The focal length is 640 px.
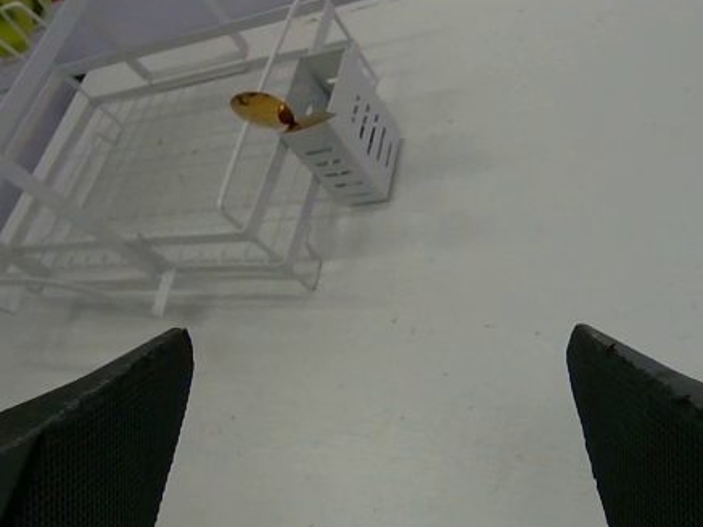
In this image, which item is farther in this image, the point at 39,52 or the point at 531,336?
the point at 39,52

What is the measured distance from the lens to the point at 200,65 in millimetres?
761

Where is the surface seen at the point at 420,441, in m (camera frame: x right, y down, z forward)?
(0.050, 0.127, 0.453)

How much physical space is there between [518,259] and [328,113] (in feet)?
0.598

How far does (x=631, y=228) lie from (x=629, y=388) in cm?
37.9

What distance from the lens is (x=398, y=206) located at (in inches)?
22.40

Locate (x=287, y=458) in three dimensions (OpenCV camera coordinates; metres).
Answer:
(-0.049, 0.152, 0.497)

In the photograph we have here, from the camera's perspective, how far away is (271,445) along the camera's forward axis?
51.0 centimetres

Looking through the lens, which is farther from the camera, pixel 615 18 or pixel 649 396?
pixel 615 18

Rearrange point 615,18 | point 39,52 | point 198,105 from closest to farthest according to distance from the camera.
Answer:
point 39,52
point 615,18
point 198,105

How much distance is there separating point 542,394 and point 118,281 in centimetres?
48.0

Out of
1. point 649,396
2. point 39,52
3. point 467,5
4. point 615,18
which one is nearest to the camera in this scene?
point 649,396

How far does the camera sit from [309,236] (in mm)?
602

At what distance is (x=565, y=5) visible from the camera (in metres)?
0.595

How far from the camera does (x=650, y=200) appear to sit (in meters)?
0.457

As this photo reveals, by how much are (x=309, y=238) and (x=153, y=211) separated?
23.7 cm

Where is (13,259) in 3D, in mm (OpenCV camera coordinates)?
(-354, -4, 680)

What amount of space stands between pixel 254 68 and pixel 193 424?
395mm

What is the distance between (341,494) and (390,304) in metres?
0.152

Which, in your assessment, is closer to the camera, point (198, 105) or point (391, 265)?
point (391, 265)

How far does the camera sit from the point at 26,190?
1.543 ft

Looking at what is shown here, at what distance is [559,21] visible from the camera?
0.590 m

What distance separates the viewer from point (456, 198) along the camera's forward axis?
543 mm
